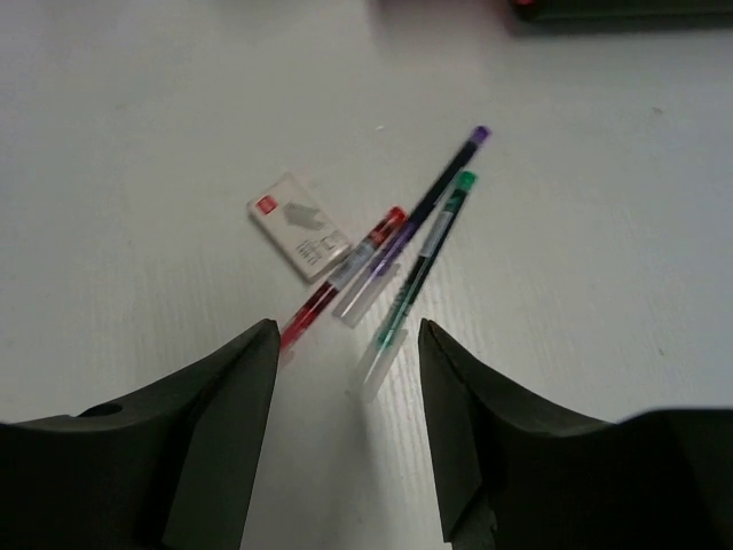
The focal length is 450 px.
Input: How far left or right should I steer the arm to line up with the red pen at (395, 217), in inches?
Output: right by 0.9 inches
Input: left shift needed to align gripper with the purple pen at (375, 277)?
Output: nope
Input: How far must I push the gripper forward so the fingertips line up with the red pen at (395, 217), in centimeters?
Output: approximately 10.7 centimeters
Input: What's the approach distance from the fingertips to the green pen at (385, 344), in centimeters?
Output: approximately 4.4 centimeters
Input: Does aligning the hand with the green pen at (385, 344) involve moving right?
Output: yep
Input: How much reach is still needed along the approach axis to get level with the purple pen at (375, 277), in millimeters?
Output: approximately 78 millimeters
